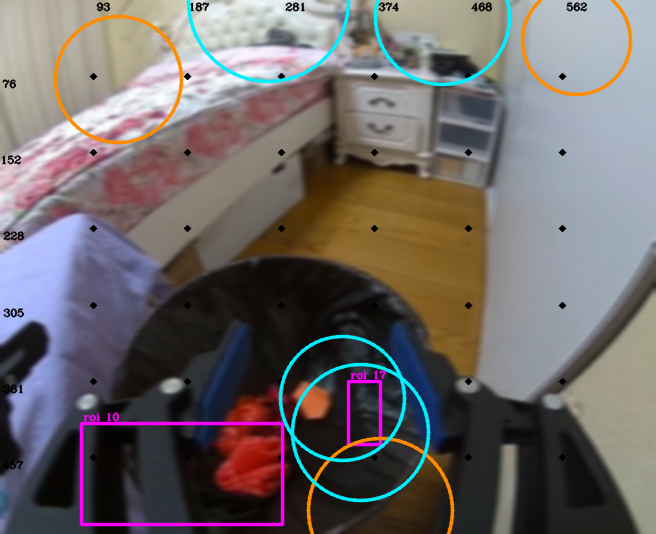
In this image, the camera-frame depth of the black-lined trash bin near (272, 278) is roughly 325 millimeters.
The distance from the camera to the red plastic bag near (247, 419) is 283 millimeters.
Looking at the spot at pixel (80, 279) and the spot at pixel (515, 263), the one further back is the spot at pixel (515, 263).
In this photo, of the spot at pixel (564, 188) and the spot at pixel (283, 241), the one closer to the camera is the spot at pixel (564, 188).
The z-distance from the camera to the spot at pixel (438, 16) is 1227 millimeters.
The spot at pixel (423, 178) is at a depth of 1562 millimeters.
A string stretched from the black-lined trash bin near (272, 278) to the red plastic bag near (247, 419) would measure 156 millimeters.
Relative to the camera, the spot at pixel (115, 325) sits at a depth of 250 millimeters.
